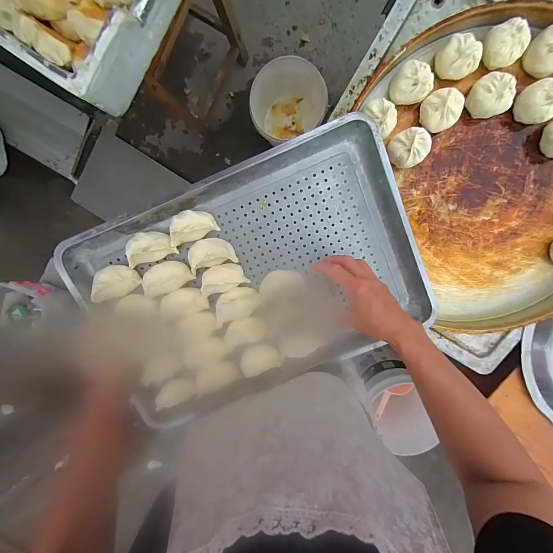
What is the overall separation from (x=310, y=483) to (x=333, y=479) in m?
0.020

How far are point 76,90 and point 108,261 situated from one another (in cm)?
30.6

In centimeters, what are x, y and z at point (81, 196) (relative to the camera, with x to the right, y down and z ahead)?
(-93.4, -38.2, 132.7)

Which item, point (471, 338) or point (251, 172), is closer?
point (251, 172)

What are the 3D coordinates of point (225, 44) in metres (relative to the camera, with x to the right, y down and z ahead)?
(-0.202, -0.919, 1.101)

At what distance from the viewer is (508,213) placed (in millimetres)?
541

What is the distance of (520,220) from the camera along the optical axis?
0.541 metres

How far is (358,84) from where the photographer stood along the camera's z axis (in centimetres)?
54.8

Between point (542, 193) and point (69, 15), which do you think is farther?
point (542, 193)

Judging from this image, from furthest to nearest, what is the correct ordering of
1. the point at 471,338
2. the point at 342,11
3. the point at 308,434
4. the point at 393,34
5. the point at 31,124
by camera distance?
the point at 31,124 → the point at 342,11 → the point at 471,338 → the point at 393,34 → the point at 308,434

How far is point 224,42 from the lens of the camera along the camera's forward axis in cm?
109.5

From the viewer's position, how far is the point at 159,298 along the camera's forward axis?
0.525 metres

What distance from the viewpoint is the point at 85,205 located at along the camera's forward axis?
4.448 ft

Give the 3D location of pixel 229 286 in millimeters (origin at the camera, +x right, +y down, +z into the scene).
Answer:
(-87, 18, 522)

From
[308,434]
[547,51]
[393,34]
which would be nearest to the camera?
[308,434]

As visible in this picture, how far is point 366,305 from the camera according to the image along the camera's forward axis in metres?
0.394

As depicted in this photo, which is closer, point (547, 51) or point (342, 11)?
point (547, 51)

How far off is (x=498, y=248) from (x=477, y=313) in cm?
13.7

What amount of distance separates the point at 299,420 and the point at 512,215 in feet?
1.854

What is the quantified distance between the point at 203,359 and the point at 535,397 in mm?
755

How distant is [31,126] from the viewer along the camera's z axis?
48.33 inches

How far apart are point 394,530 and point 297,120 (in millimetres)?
1297

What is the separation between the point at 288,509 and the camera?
0.198m
